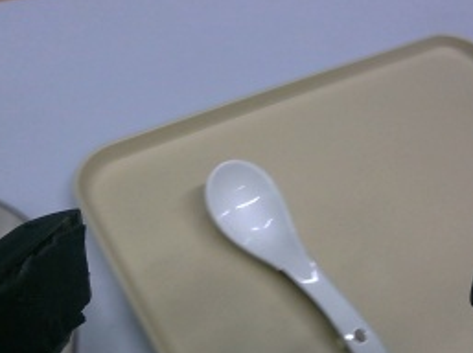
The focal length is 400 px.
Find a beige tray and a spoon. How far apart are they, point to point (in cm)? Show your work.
Beige tray: pixel (415, 142), depth ≈ 29.8 cm
Spoon: pixel (247, 204), depth ≈ 22.6 cm
Offset in the image plane ≈ 13.5 cm
Depth offset = 29.8 - 22.6 = 7.2 cm
Total distance = sqrt(offset in the image plane^2 + depth offset^2) = sqrt(13.5^2 + 7.2^2) = 15.3 cm
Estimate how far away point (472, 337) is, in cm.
21.1
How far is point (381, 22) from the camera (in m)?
0.402
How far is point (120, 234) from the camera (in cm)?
22.2
